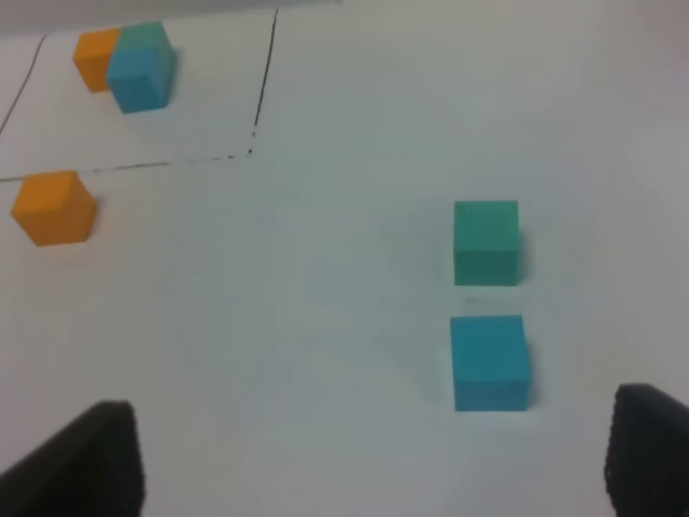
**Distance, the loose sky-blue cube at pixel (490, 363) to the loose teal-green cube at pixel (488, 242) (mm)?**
85 mm

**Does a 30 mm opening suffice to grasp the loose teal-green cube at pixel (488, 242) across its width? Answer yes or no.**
No

